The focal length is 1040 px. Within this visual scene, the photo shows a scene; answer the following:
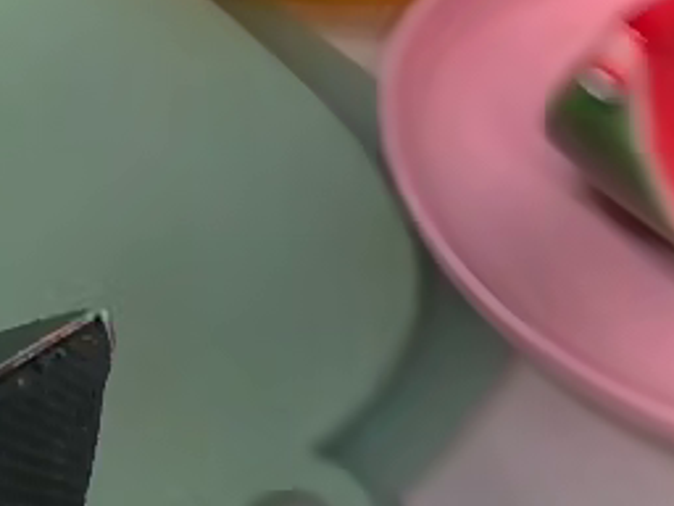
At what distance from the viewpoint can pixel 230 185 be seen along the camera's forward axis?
26.6 cm

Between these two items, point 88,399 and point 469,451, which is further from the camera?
point 469,451

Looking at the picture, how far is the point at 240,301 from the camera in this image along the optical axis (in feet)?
0.79

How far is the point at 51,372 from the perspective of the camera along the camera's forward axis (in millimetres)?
86

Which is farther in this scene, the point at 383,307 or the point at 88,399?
the point at 383,307

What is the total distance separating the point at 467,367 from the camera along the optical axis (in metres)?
0.23

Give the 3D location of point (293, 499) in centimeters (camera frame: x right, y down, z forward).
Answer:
(-0.9, 4.9, 20.8)

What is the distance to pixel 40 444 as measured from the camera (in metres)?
0.08

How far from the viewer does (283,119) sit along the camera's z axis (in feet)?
0.93

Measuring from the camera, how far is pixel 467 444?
0.22m

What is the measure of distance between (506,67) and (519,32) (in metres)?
0.02

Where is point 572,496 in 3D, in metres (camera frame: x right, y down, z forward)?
(0.049, 0.050, 0.211)

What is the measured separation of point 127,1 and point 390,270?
0.430 ft

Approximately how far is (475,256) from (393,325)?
25mm

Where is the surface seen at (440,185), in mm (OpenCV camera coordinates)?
(26, -16, 254)

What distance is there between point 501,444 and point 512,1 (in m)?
0.14

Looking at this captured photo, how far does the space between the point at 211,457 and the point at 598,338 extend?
89 millimetres

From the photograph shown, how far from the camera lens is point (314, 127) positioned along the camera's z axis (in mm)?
281

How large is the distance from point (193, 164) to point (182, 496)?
0.10 metres

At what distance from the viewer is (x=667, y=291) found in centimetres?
24.4
